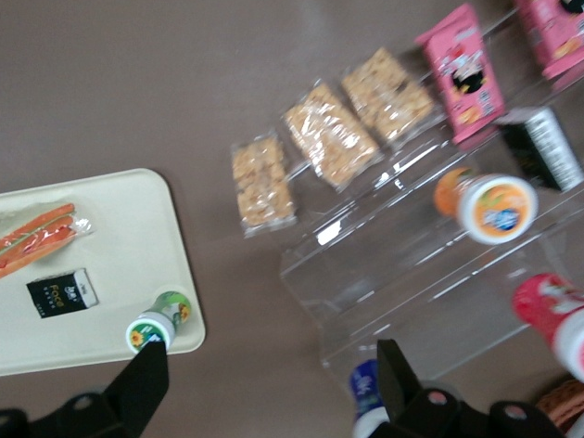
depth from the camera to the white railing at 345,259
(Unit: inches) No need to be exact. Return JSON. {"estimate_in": null}
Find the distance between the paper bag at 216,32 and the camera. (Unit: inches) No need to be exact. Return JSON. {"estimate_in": null}
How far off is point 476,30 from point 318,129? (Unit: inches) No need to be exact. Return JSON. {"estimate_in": 7}
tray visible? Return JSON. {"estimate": true}
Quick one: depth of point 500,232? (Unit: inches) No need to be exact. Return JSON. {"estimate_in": 11}
